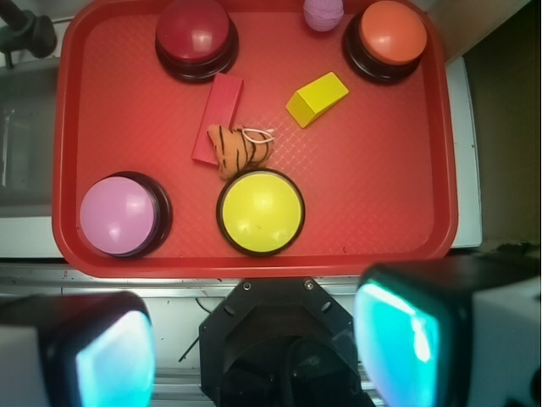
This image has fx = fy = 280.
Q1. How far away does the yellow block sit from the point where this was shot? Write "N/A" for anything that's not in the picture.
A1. 271 millimeters

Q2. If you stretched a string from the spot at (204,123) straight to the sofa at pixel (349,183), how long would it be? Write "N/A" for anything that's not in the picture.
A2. N/A

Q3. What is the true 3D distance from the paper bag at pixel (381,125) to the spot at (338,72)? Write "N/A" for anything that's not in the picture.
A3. N/A

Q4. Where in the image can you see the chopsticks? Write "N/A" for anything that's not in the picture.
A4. N/A

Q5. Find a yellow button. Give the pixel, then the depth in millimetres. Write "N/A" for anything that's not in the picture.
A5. (260,211), 251 millimeters

